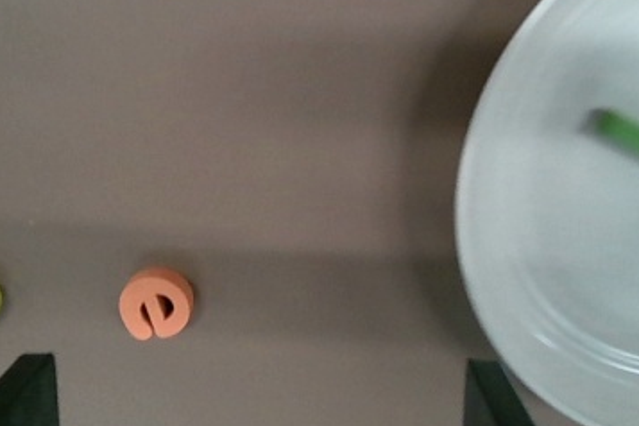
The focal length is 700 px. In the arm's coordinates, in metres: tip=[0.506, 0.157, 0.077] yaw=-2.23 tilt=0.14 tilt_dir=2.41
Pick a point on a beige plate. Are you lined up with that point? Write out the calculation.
Beige plate: pixel (541, 283)
Going straight down, the gripper lands at: (281, 229)
Gap right in the picture ≈ 0.092 m
Gap up in the picture ≈ -0.019 m
Picture right, in the arm's axes = (cos(yaw), sin(yaw)) = (cos(-2.23), sin(-2.23)) = (-0.612, -0.790)
Picture up, in the arm's axes = (-sin(yaw), cos(yaw)) = (0.790, -0.612)
Move = gap right × picture right + gap up × picture up = 0.092 × (-0.612, -0.790) + (-0.019) × (0.790, -0.612) = (-0.071, -0.061) m
Goal = tip + move = (0.506, 0.157) + (-0.071, -0.061) = (0.435, 0.096) m
Distance to move = √((-0.071)² + (-0.061)²) = 0.094 m
Lined up (within 0.02 m)? 0.094 ≥ 0.02, so no
